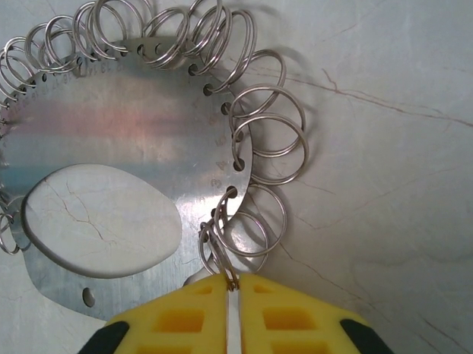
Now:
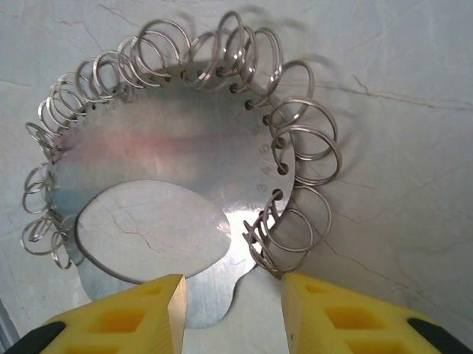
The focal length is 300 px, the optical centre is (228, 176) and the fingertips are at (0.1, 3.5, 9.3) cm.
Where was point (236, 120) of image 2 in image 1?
[193, 106]
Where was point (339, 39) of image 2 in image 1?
[312, 28]
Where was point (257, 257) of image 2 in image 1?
[208, 257]
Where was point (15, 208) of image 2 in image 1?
out of view
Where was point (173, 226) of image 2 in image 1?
[126, 217]
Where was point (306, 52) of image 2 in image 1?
[276, 40]
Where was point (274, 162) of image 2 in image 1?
[231, 156]
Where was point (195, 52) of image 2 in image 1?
[158, 27]
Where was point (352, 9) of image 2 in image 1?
out of view
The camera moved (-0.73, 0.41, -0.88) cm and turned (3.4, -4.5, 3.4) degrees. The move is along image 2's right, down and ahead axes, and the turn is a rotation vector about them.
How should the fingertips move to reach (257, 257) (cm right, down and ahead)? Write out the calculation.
Same point in image 1: (208, 257)
Lens distortion: small
Corrected for the turn = (208, 257) rotated by (-3.4, 4.5, -3.4) degrees = (237, 277)
Parallax in x = 237 - 257 = -20 px
Pixels from centre = 237 - 228 = 9 px
Depth = (focal length * move right - pixels from centre * move ahead) / parallax = (300 * (-0.73) - 9 * (-0.88)) / (-20) = (-219 - (-7.92)) / (-20) = -211.08 / (-20) = 10.6 cm
Right of the camera = (x - centre x) * depth / focal length = (257 - 228) * 10.6 / 300 = 1.0 cm
Down from the camera = (y - centre y) * depth / focal length = (257 - 176) * 10.6 / 300 = 2.9 cm
From the fingertips = (right, down, depth) - fingertips = (1.0, 2.9, 10.6) - (0.1, 3.5, 9.3) = (0.9, -0.6, 1.3) cm
Would the fingertips close on that exact spot? maybe
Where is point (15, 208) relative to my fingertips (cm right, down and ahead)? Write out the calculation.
Same point in image 1: out of view, so can't triangulate
Depth ~ 23.0 cm
Right of the camera ~ -16.5 cm
Down from the camera ~ 2.5 cm
From the fingertips = (right, down, depth) - fingertips = (-16.5, 2.5, 23.0) - (0.1, 3.5, 9.3) = (-16.6, -1.0, 13.7) cm
Would the fingertips close on that exact spot? no
